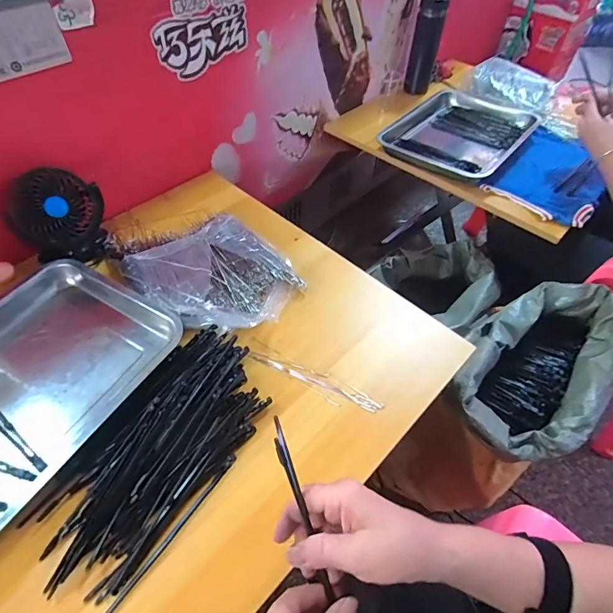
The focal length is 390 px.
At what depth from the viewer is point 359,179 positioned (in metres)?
1.406

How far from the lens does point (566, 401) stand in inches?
24.61

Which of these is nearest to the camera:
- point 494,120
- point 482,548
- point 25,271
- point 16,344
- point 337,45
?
point 482,548

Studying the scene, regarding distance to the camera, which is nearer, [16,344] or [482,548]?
[482,548]

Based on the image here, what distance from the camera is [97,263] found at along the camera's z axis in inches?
24.24

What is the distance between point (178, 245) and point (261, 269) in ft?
0.432

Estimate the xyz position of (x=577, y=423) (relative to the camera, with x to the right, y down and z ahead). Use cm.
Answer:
(38.7, 16.7, 55.5)

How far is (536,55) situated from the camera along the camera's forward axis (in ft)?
4.528

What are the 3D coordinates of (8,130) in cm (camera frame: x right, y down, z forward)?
(-42.1, -24.9, 55.0)

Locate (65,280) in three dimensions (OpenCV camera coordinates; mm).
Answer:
(-351, -38, 566)

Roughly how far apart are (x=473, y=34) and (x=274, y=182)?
1009 mm

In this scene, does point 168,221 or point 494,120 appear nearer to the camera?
point 168,221

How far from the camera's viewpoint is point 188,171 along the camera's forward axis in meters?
0.733

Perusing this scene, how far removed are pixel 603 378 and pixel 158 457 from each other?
647 millimetres

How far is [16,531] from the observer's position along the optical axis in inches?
15.13

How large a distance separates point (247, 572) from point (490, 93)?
1160 mm

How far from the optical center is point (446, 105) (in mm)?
1004

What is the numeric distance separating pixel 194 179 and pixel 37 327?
1.277 ft

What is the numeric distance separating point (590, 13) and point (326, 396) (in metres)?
1.553

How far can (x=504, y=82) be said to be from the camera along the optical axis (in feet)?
3.303

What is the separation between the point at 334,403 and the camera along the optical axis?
47.7 centimetres

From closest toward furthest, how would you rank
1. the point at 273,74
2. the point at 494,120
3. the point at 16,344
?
the point at 16,344 → the point at 273,74 → the point at 494,120
